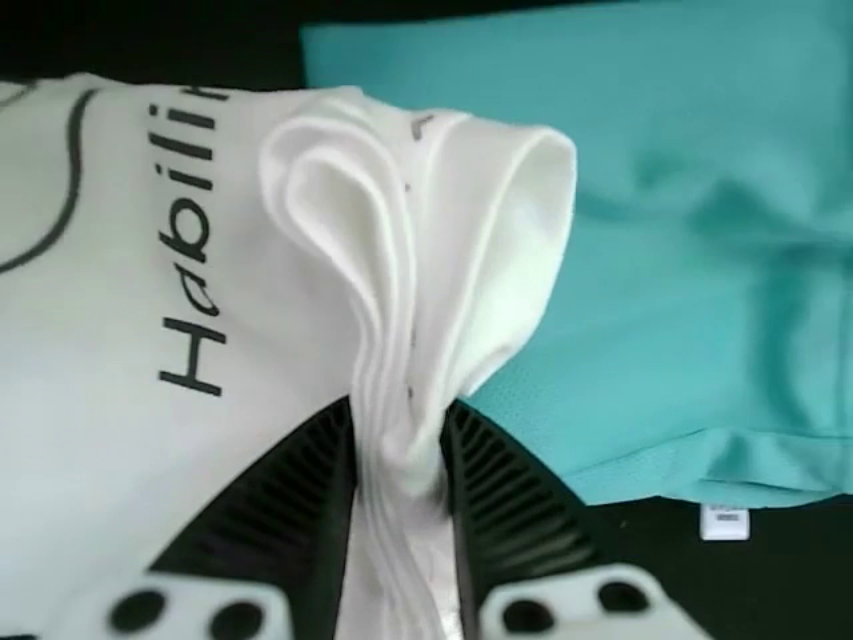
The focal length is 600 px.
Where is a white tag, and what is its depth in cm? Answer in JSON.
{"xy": [721, 523], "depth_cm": 20.5}
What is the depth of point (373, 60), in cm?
17.1
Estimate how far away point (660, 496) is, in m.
0.20
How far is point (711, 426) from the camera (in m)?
0.19
